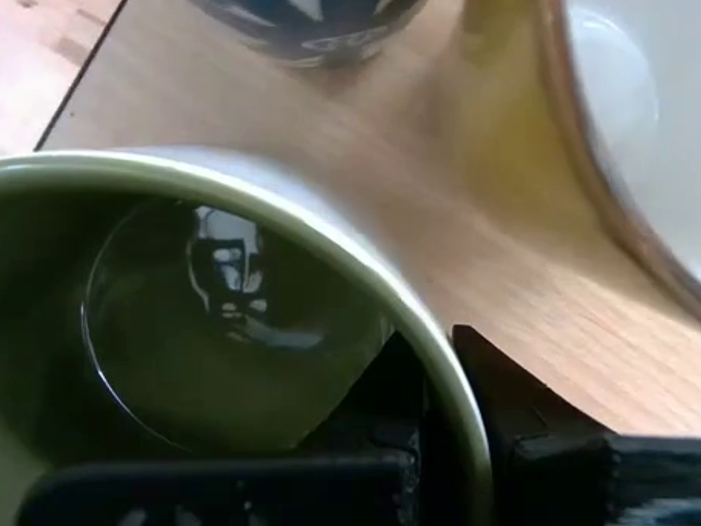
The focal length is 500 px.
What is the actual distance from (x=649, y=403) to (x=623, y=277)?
49 mm

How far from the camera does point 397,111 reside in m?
0.162

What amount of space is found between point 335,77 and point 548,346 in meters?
0.117

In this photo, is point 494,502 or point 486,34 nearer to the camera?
point 494,502

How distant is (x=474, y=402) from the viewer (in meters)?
0.070

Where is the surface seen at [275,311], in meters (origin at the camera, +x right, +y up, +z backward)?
(-0.022, -0.014, -0.149)

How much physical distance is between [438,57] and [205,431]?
0.447ft

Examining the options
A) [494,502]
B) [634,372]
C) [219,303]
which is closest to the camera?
[494,502]

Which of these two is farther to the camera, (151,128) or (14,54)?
(14,54)

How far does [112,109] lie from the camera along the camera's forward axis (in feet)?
0.529

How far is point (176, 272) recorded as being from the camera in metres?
0.148

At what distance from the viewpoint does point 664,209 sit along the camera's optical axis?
0.166 m

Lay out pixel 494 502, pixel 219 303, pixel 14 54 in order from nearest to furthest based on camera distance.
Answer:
1. pixel 494 502
2. pixel 219 303
3. pixel 14 54

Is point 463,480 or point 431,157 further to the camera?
point 431,157

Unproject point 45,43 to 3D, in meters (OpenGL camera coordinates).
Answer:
(-0.120, 0.086, -0.204)

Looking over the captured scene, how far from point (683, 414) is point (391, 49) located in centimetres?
16.7

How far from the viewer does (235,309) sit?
14.9 cm

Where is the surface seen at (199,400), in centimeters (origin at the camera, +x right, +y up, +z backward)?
(-4.4, -4.0, -14.8)

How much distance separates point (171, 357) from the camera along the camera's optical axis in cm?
14.7

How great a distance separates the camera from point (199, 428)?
0.147 metres

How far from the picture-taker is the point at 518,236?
0.548ft

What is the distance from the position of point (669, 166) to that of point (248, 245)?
14.4cm

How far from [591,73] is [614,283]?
0.238ft
